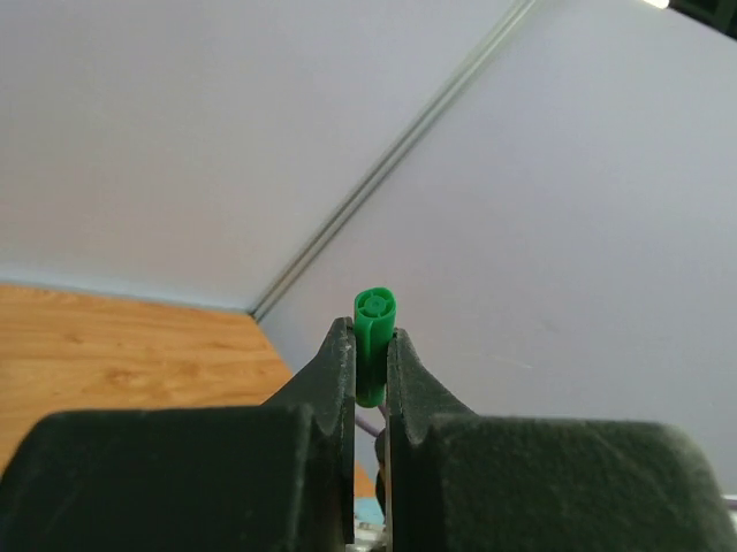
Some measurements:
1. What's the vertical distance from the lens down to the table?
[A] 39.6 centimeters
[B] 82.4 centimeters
[A]
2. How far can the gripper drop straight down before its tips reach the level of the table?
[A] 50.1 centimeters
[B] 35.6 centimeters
[B]
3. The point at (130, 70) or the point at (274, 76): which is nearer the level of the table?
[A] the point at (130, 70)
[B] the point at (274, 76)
[A]
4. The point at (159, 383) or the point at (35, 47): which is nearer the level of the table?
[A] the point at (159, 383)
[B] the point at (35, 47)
[A]
